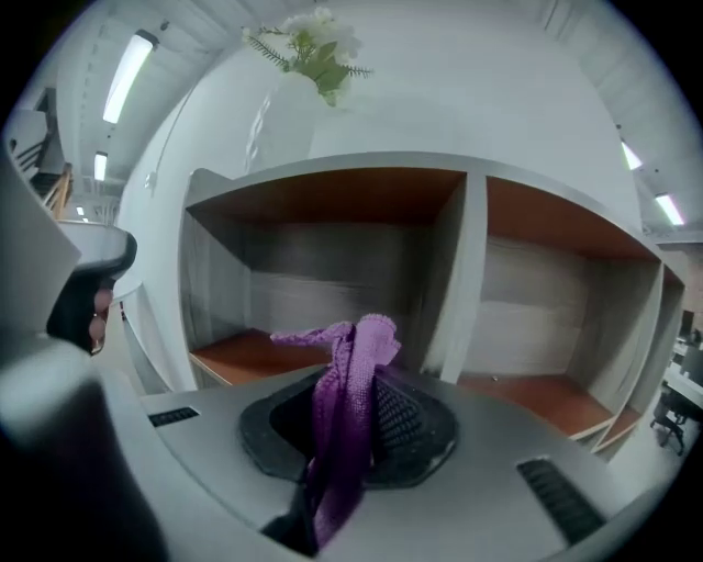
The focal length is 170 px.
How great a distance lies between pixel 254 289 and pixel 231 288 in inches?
1.83

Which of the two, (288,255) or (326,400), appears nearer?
(326,400)

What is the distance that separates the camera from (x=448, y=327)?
9.1 centimetres

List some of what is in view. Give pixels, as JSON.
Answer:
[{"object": "cloth", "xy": [347, 378]}]

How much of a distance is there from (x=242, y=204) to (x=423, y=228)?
0.222m

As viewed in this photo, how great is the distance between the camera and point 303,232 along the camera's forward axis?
25.0 centimetres

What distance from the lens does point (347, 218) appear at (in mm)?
210

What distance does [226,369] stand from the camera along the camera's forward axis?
0.167 m

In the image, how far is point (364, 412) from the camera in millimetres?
82

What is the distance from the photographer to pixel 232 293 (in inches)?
9.67

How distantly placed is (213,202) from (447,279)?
23.9cm

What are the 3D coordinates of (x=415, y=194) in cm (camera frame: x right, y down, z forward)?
(4.9, -6.7, 11.5)

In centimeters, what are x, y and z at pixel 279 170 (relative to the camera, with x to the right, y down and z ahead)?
(-5.3, -8.2, 10.3)

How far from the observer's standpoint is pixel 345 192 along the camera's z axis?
0.419ft

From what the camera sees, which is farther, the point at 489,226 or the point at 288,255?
the point at 288,255

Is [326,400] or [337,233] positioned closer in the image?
[326,400]

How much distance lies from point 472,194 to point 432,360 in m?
0.116

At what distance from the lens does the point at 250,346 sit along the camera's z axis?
231 mm
